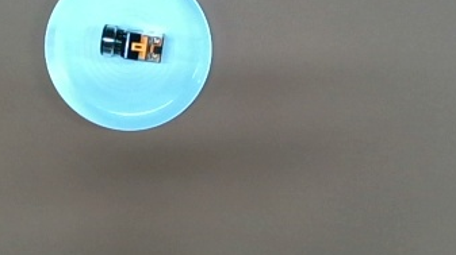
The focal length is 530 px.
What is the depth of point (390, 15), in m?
0.58
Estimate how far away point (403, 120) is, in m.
0.61
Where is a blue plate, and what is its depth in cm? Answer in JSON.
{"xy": [121, 93], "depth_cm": 60.9}
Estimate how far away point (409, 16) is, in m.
0.58
